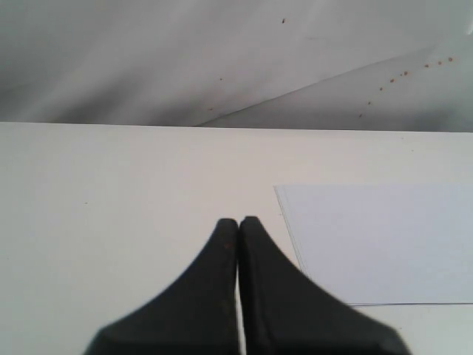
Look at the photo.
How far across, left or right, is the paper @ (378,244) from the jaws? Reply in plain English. 0.170 m to the right to line up with the paper @ (378,244).
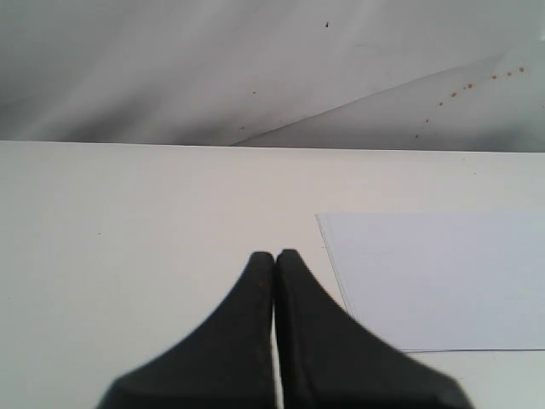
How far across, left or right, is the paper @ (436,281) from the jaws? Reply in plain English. 0.170 m to the right to line up with the paper @ (436,281).
